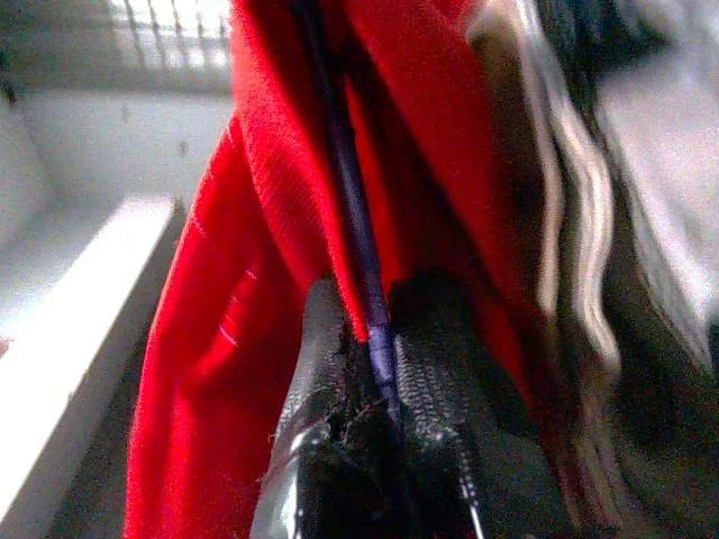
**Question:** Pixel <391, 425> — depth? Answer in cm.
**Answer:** 6.3 cm

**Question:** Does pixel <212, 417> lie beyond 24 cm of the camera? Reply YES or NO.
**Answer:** NO

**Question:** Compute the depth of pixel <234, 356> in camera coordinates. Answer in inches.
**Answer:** 4.5 in

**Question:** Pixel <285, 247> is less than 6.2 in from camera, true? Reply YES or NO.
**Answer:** YES

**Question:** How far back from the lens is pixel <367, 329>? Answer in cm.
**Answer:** 7.1 cm

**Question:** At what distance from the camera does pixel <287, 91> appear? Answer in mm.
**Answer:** 64 mm

